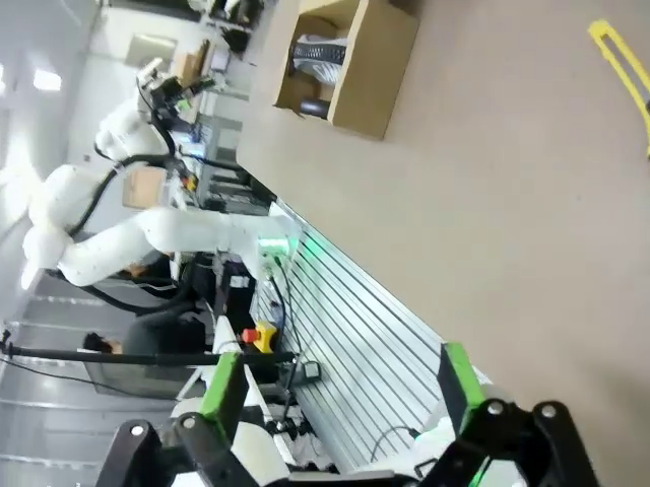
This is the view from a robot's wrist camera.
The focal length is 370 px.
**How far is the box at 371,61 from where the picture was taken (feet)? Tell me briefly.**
Relative to the camera, the box at 371,61 sits at a depth of 1.4 ft.

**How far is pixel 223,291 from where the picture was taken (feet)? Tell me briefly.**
Relative to the camera, pixel 223,291 sits at a depth of 8.0 ft.

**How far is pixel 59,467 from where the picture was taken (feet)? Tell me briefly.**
Relative to the camera, pixel 59,467 sits at a depth of 7.7 ft.

